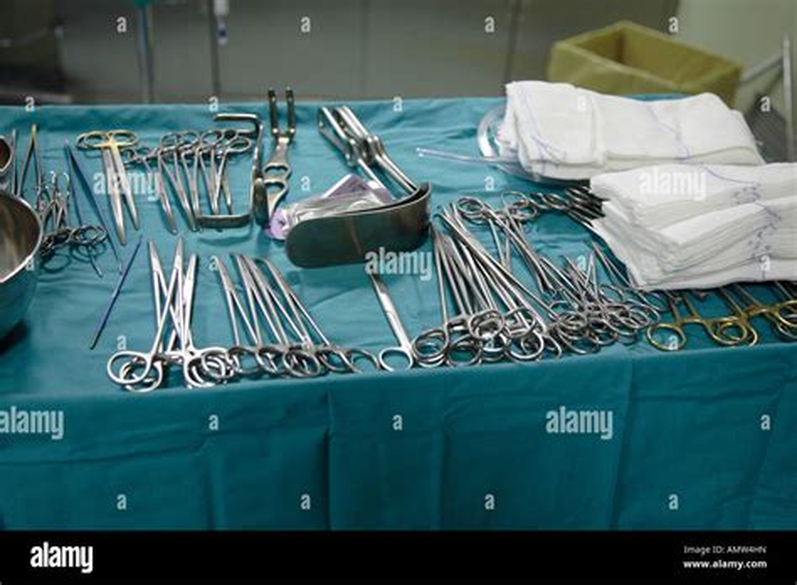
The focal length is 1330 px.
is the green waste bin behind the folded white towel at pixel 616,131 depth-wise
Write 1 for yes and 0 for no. 1
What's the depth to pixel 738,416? 1.69 m
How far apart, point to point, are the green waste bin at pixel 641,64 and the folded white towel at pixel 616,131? 0.76 m
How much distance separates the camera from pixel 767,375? 1.66 m
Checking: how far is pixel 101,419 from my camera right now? 1.54 m
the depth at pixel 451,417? 1.62 m
